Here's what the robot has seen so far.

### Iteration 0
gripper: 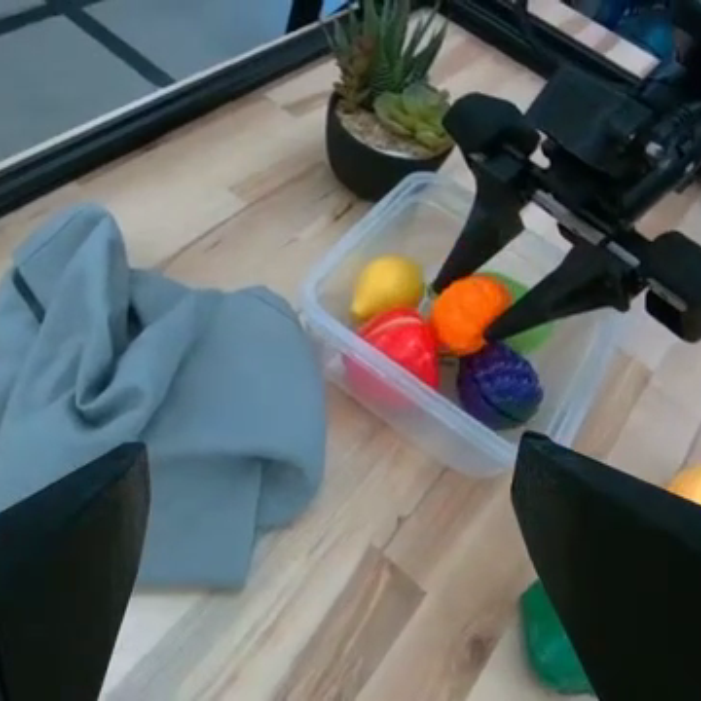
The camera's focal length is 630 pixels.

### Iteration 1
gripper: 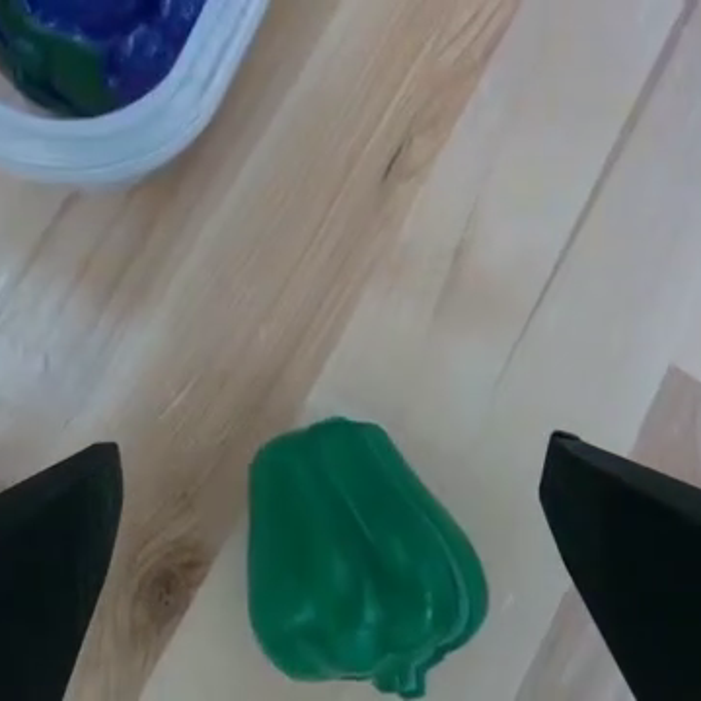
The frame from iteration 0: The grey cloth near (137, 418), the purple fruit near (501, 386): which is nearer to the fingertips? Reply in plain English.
The closer one is the grey cloth.
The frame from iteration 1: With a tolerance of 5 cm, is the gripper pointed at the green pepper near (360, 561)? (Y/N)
Y
